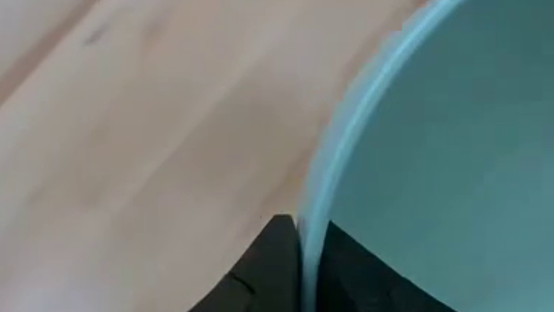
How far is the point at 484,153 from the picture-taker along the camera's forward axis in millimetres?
127

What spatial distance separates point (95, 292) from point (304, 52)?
19.3 cm

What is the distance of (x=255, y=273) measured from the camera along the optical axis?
0.076 m

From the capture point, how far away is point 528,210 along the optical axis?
0.138m

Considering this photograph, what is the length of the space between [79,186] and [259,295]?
23.0 cm

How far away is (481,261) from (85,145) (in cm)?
21.8

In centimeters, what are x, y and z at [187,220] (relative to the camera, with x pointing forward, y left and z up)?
(28.7, 5.4, -3.9)

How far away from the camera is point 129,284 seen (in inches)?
11.08

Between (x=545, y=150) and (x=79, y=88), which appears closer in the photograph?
(x=545, y=150)

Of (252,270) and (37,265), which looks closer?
(252,270)

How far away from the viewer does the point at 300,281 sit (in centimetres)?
8.2

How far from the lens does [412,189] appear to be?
0.121 m

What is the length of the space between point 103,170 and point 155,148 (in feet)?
0.107

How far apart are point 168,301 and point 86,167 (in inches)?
3.72

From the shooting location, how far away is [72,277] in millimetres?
273

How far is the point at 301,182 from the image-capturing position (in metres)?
0.303

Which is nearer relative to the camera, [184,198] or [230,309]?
[230,309]

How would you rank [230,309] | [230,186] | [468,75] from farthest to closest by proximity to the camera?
[230,186], [468,75], [230,309]

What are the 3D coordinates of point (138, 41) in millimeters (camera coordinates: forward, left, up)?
(272, 81, 66)

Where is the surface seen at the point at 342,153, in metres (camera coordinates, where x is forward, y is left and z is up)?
(0.090, -0.012, 0.001)

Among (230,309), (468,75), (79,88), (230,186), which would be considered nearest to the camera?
(230,309)

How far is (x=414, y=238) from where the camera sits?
0.414 ft

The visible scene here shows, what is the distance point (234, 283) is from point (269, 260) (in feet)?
0.034
